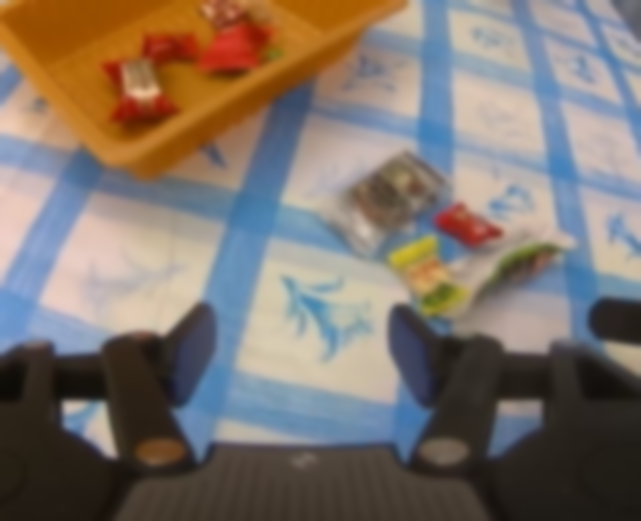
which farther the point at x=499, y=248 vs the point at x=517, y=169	The point at x=517, y=169.
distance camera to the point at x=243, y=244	288 millimetres.
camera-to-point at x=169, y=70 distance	347 millimetres.
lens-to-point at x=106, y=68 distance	309 millimetres.
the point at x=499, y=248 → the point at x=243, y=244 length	167 millimetres.
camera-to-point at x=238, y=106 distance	301 millimetres.
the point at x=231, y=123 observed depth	324 millimetres.
